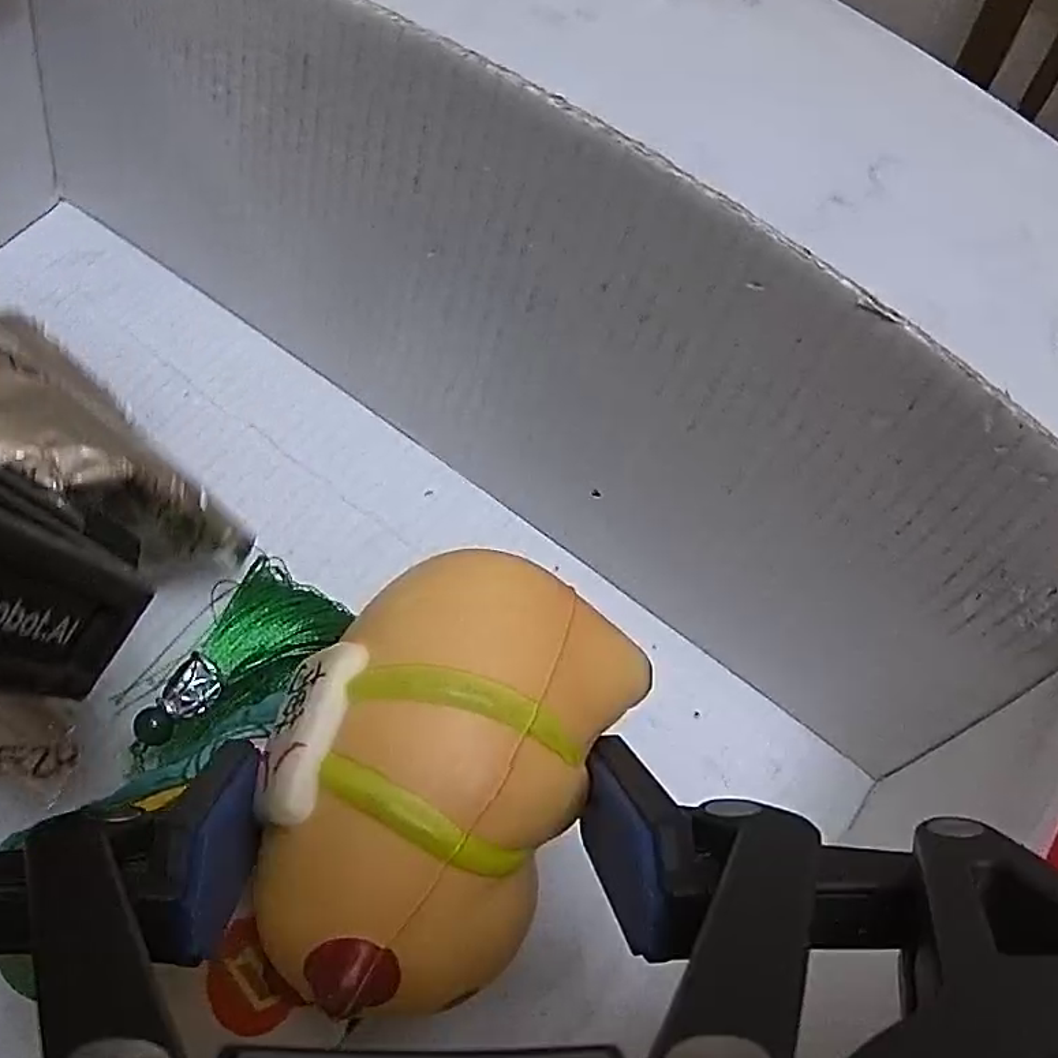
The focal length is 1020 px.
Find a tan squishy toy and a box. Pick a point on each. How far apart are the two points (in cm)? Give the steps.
Tan squishy toy: pixel (426, 746), depth ≈ 11.7 cm
Box: pixel (396, 296), depth ≈ 21.4 cm
Gap in the image plane ≈ 7.5 cm
Depth gap = 21.4 - 11.7 = 9.7 cm
Total distance = sqrt(gap in the image plane^2 + depth gap^2) = sqrt(7.5^2 + 9.7^2) = 12.3 cm
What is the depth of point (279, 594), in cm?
20.4
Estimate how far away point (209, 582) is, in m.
0.226
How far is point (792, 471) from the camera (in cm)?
17.4
